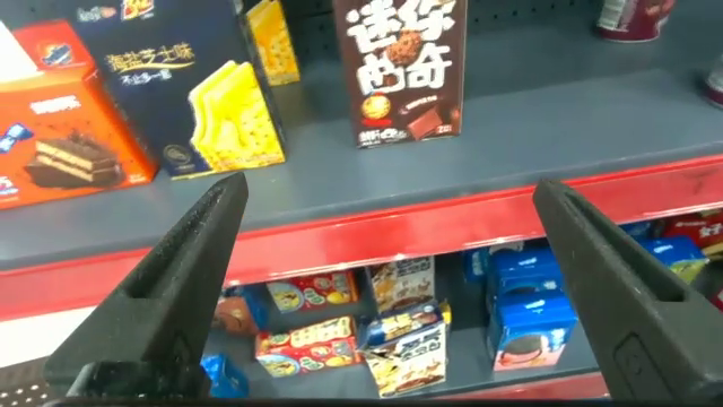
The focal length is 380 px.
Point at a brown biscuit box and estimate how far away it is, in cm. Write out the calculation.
Pixel: (402, 68)
Edge pixels: (346, 74), (463, 74)
Size in the image = 463 − 346 = 117 px
Real size ≈ 9.0 cm
Depth = focal length × real size / size in the image = 380 × 9.0 / 117 = 29.2 cm
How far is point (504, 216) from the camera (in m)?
0.280
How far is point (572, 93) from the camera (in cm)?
35.4
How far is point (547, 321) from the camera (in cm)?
48.8
